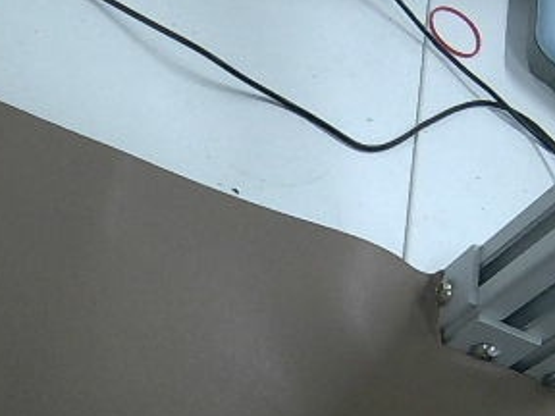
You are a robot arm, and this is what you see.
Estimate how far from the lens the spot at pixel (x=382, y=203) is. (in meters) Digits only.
0.509
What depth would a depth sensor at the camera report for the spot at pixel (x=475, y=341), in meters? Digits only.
0.321
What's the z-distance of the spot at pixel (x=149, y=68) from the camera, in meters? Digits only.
0.489
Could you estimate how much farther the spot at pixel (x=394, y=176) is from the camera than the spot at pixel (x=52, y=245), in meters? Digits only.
0.237
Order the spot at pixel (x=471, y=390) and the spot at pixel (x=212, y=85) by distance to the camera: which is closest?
spot at pixel (x=471, y=390)
